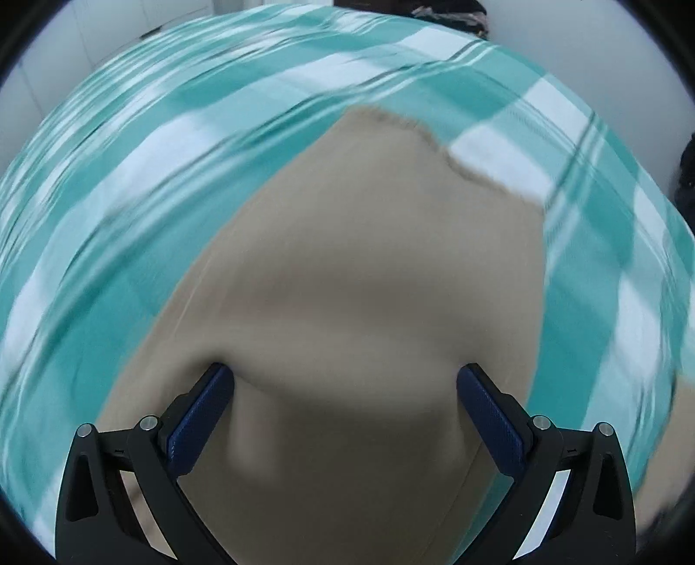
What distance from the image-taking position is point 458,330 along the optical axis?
0.101m

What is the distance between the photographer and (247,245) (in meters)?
0.111

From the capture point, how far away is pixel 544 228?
0.126 m

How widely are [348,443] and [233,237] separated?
0.321 feet

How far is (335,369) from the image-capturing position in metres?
0.093

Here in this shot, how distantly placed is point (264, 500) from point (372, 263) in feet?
0.349

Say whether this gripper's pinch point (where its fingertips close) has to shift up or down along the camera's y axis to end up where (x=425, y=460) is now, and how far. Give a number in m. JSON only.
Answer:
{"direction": "down", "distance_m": 0.029}

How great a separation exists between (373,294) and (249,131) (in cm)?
12.9

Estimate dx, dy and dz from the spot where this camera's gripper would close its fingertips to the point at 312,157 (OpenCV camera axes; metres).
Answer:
(-0.017, -0.105, 0.002)

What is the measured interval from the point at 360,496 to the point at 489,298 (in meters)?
0.098

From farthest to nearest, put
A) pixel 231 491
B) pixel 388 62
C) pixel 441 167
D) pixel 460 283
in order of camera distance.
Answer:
pixel 388 62 > pixel 441 167 > pixel 460 283 > pixel 231 491

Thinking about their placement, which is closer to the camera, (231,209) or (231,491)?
(231,491)

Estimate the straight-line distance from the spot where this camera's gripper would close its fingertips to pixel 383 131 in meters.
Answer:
0.133

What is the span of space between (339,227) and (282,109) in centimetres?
10.9

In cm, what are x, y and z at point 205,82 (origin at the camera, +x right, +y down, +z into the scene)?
(-13.4, -19.9, 17.6)

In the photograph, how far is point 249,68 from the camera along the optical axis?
0.602 ft

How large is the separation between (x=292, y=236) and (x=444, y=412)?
9.4cm

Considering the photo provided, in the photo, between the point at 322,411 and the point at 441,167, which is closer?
the point at 322,411

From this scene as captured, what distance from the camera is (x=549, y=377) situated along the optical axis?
95 mm

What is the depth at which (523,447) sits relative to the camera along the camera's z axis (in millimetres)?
51

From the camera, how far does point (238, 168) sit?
12.9cm

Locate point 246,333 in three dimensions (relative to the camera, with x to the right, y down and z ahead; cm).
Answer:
(-3.7, 1.7, 9.7)

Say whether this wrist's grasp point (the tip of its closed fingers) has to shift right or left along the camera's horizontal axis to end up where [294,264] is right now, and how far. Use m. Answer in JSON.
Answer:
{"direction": "left", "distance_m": 0.020}

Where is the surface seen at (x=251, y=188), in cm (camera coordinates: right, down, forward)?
(-4.7, -5.0, 12.3)

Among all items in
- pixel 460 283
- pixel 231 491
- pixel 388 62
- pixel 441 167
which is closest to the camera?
pixel 231 491

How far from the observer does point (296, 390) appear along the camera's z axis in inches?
3.53

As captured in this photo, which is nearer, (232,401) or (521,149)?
(232,401)
